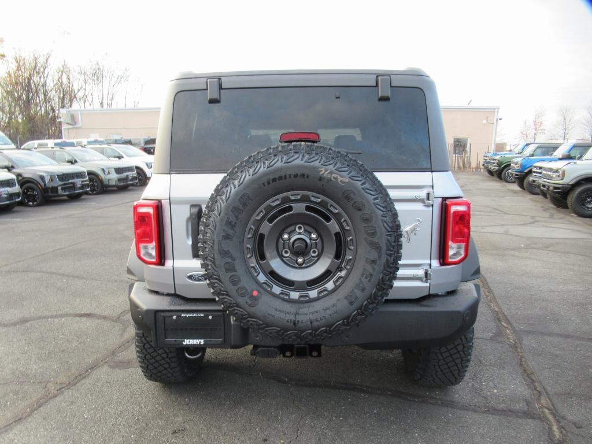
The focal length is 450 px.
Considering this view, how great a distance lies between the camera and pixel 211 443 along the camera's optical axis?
260cm

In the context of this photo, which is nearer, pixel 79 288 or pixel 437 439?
pixel 437 439

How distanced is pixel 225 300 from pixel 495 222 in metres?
9.68

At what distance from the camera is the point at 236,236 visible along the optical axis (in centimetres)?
227

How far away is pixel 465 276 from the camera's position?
284cm

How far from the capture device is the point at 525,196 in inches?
642

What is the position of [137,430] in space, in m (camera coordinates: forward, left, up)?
(2.73, 0.97, -1.27)

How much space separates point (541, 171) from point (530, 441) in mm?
13273

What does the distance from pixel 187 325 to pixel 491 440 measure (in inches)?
74.6

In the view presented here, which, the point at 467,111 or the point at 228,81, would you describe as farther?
the point at 467,111

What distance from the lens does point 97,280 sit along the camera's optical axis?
18.9ft

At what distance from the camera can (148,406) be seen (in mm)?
2988

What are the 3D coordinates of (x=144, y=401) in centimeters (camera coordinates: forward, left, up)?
(305, 103, -122)

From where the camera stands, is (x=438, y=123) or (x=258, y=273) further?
(x=438, y=123)

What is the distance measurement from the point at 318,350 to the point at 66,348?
2.50 meters

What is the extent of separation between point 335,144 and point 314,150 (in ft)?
1.82

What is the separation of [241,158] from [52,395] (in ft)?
7.07

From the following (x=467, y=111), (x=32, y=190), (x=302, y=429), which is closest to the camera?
(x=302, y=429)

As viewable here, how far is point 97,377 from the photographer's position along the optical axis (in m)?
3.37

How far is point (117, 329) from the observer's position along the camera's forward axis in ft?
13.9

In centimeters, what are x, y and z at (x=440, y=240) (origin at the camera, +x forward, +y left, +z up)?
(267, -86, -11)

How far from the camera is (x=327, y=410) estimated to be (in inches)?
116

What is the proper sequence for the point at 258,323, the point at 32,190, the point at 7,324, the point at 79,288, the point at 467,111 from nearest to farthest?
1. the point at 258,323
2. the point at 7,324
3. the point at 79,288
4. the point at 32,190
5. the point at 467,111
